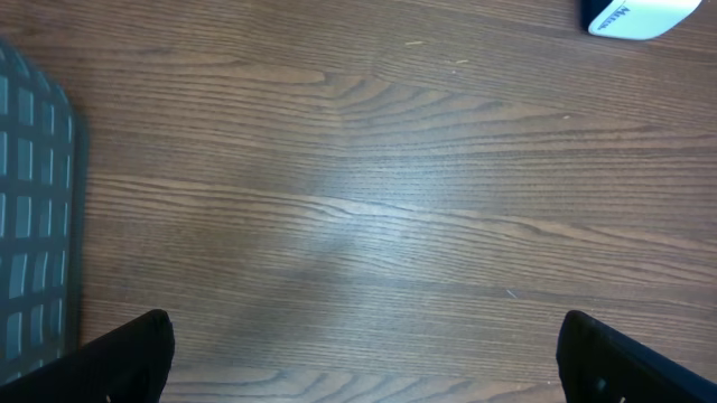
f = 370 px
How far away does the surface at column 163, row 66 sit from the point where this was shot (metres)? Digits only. 0.341
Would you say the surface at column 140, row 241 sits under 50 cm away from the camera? Yes.
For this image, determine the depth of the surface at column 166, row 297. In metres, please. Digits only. 0.325
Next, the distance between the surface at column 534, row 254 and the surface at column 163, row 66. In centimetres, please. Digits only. 40.8
